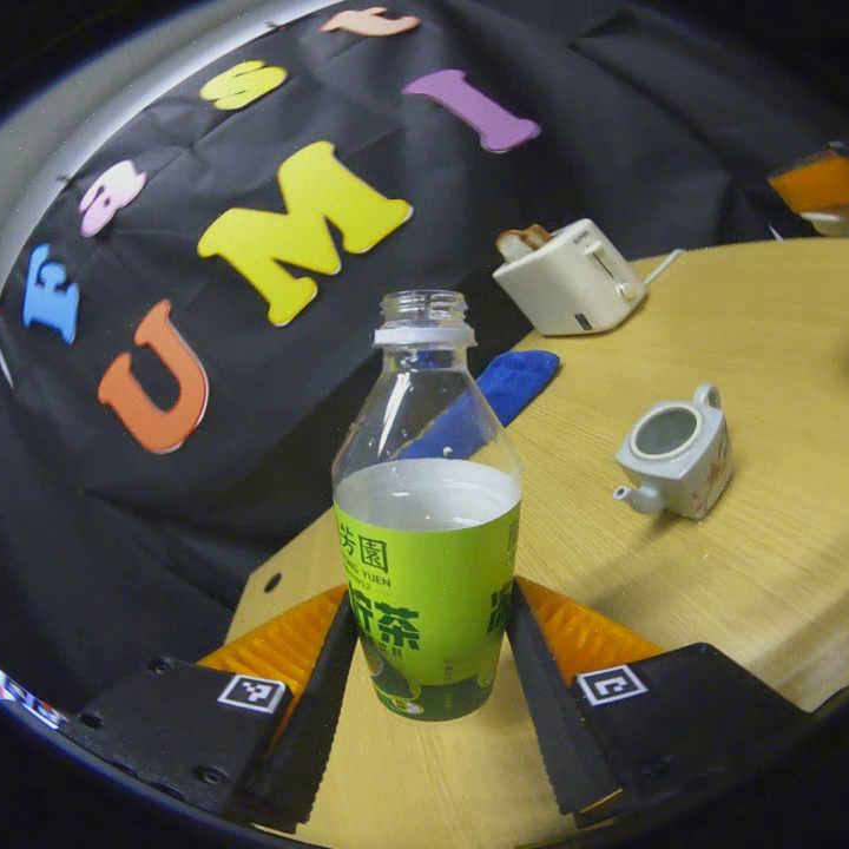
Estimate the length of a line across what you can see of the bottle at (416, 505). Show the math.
Actual size ≈ 4.9 cm
Endpoints: (335, 505), (519, 505)
Apparent size = 519 − 335 = 184 px
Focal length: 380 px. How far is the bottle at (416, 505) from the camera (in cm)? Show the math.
Distance = focal length × actual size / apparent size = 380 × 4.9 / 184 = 10.1 cm
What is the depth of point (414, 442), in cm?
9.4
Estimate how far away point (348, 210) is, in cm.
54.1
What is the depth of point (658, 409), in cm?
18.6
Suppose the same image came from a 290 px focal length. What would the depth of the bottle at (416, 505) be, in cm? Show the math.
Distance = focal length × actual size / apparent size = 290 × 4.9 / 184 = 7.7 cm
